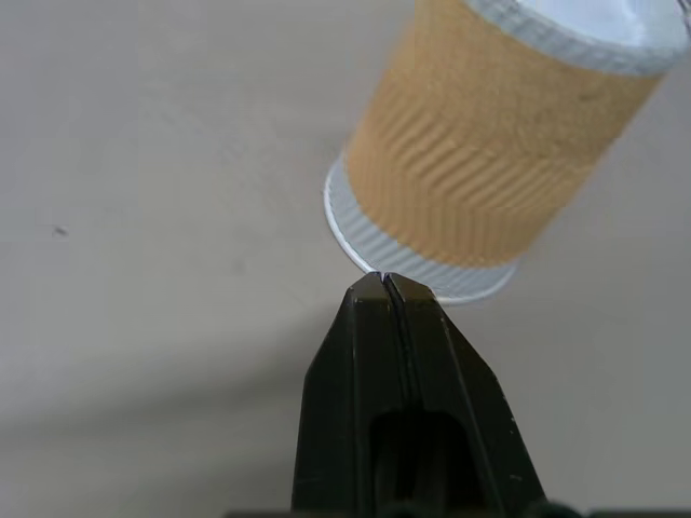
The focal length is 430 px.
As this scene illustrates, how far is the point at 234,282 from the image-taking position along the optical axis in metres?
0.122

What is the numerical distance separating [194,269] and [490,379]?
3.41 inches

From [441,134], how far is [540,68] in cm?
2.6

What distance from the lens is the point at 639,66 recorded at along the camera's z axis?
86 millimetres

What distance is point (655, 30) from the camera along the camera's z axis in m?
0.085

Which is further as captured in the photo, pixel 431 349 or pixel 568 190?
pixel 568 190

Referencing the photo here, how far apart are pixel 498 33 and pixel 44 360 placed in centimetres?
12.7

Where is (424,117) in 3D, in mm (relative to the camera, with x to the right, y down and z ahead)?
(19, -35, 105)

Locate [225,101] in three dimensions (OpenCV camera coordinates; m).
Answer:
(-0.046, -0.060, 0.161)

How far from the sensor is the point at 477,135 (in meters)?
0.100

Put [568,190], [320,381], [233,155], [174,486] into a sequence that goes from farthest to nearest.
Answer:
[233,155], [568,190], [174,486], [320,381]

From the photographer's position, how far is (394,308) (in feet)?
0.250

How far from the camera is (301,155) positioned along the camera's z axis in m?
0.154

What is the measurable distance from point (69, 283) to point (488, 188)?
113 mm

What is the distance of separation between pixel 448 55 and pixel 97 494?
12.3 cm

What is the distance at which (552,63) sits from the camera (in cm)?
8.5

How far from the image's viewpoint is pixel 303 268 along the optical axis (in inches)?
5.10

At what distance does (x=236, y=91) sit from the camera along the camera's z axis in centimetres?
16.5

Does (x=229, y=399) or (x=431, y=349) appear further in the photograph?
(x=229, y=399)

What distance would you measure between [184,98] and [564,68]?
0.420 ft

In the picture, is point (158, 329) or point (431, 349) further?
point (158, 329)

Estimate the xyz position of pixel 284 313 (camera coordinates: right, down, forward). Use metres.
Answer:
(-0.017, 0.015, 0.120)

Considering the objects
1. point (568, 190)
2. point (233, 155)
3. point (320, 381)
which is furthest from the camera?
point (233, 155)
